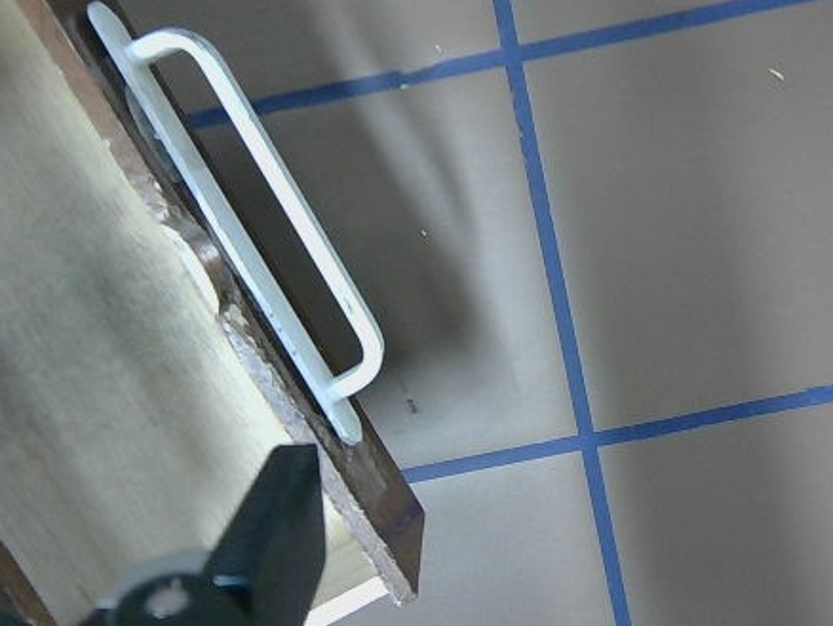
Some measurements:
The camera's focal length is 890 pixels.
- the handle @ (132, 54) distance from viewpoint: 13.6 inches.
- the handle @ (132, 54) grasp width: 1.4 inches.
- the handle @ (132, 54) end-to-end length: 6.4 inches.
